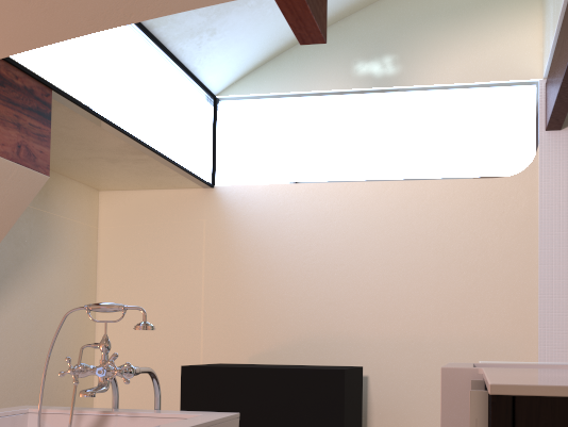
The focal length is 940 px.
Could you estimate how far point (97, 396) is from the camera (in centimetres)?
615

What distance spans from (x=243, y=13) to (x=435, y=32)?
52.8 inches

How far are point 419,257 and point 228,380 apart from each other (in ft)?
5.35

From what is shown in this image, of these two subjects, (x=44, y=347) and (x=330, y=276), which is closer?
(x=44, y=347)

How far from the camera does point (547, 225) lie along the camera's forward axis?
5.75 meters

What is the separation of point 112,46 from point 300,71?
72.7 inches

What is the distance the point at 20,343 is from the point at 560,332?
10.3ft

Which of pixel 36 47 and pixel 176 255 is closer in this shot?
pixel 36 47

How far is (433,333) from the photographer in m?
5.78

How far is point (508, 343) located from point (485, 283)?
38 centimetres

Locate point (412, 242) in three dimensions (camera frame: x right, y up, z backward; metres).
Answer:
(0.79, -0.18, -5.89)

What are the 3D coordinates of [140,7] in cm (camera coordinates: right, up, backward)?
(-44, 63, -297)

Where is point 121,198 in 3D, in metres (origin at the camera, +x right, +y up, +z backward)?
(-1.09, 0.10, -6.32)

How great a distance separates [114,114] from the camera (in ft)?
15.2

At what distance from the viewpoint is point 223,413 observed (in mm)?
3097

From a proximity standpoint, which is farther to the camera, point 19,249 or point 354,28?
point 354,28

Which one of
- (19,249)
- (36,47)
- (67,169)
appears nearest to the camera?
(36,47)

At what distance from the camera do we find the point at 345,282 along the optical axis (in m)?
5.94

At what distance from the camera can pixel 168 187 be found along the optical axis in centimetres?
622

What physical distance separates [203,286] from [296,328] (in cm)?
67

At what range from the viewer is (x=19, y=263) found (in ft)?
17.0

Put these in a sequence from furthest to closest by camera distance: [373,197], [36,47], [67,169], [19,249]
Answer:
[373,197] > [67,169] > [19,249] > [36,47]

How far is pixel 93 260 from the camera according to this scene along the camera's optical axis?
621 centimetres
